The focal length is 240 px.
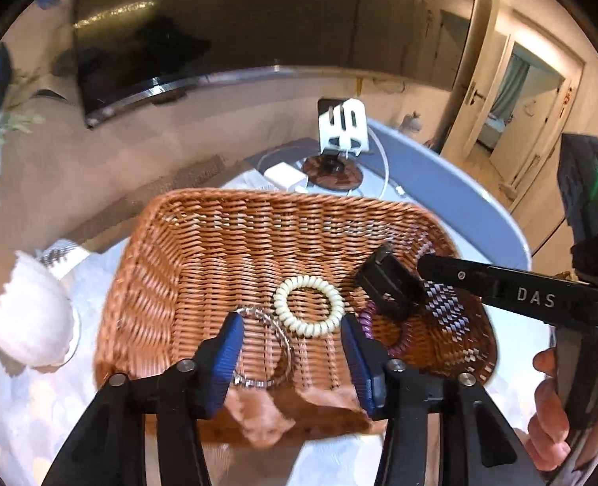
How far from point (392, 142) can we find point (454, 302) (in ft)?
0.86

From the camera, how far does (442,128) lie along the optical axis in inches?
49.19

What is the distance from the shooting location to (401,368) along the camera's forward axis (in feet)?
0.23

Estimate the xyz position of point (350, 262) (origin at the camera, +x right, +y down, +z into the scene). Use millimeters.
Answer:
(53, 20, 245)

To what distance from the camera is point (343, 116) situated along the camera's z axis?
30.0cm

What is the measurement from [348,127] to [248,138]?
0.489ft

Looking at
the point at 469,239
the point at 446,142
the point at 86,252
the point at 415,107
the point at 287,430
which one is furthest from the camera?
the point at 446,142

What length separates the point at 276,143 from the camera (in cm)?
39.6

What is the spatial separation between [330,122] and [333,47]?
0.375 feet

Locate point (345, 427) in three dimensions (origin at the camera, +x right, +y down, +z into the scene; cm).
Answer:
(3.5, 13.5, 14.0)

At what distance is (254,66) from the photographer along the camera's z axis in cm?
15.7

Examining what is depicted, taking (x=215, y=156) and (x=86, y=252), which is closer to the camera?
(x=86, y=252)

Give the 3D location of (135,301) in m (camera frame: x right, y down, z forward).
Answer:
(-0.114, 0.039, 0.139)

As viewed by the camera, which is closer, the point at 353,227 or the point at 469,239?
the point at 353,227

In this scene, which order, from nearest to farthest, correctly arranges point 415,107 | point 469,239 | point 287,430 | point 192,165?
point 287,430 → point 192,165 → point 469,239 → point 415,107

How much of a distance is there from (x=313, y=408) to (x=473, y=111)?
180.7cm

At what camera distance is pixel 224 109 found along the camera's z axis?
10.97 inches

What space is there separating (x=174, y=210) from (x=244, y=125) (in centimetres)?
19.2

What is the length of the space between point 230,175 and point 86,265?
0.21m

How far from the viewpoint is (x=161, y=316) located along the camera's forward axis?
0.541 ft

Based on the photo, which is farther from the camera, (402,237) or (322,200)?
(402,237)

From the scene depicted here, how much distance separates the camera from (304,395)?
15.1cm

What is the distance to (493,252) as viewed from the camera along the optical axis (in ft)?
0.97
